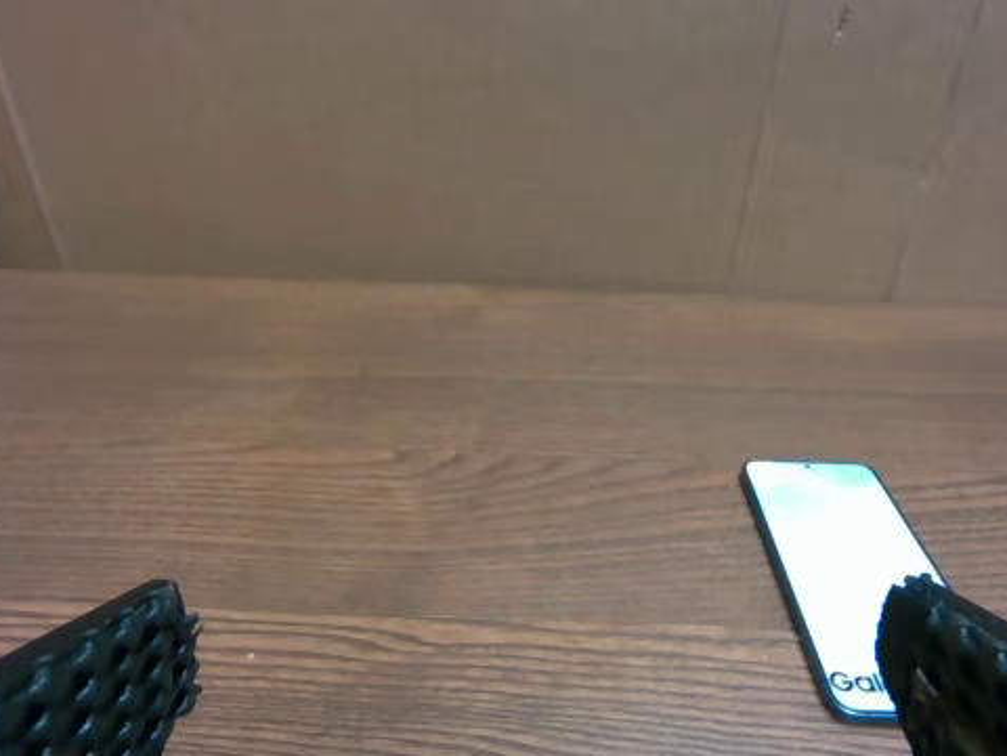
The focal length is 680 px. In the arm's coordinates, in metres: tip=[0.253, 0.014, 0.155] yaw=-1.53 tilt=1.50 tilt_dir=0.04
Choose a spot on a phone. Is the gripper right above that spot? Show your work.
Phone: at (842, 542)
Where the gripper would land: below the picture
Gap right in the picture ≈ 0.165 m
Gap up in the picture ≈ 0.184 m
Picture right, in the arm's axes = (cos(yaw), sin(yaw)) = (cos(-1.53), sin(-1.53)) = (0.041, -0.999)
Picture up, in the arm's axes = (-sin(yaw), cos(yaw)) = (0.999, 0.041)
Move = gap right × picture right + gap up × picture up = 0.165 × (0.041, -0.999) + 0.184 × (0.999, 0.041) = (0.191, -0.157) m
New position = tip + move = (0.253, 0.014) + (0.191, -0.157) = (0.444, -0.143) m
Distance to move = √(0.191² + (-0.157)²) = 0.247 m
Lined up (within 0.02 m)? 0.247 ≥ 0.02, so no
